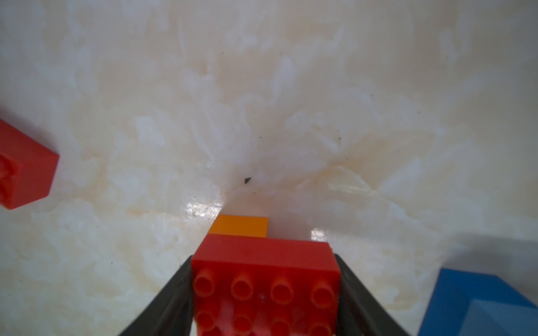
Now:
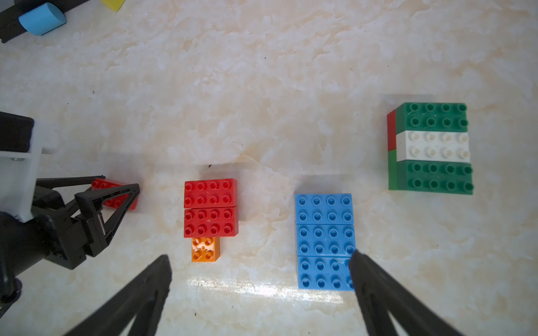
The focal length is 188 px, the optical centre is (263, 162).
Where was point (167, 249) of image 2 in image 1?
hidden
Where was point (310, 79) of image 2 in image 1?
out of view
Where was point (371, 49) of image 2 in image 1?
out of view
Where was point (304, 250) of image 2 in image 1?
out of view
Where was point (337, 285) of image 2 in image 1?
out of view
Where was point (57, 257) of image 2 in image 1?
moved
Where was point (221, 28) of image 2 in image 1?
out of view
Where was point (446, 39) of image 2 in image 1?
out of view
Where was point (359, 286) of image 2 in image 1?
on the gripper
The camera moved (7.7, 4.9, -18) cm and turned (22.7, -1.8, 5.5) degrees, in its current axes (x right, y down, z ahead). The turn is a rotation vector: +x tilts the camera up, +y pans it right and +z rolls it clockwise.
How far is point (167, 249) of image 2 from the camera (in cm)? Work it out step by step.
Match in image 1: hidden, so can't triangulate
Depth ≈ 27.0 cm
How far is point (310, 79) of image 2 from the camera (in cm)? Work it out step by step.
Match in image 1: out of view, so can't triangulate
Depth ≈ 28.3 cm
